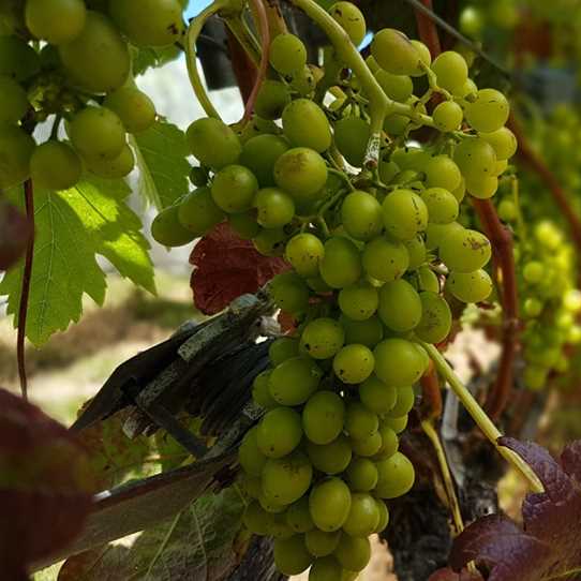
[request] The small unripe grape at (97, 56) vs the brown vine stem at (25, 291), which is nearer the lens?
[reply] Looks like the small unripe grape.
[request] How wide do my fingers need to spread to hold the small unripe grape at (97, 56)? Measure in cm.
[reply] I'd estimate 1.6 cm.
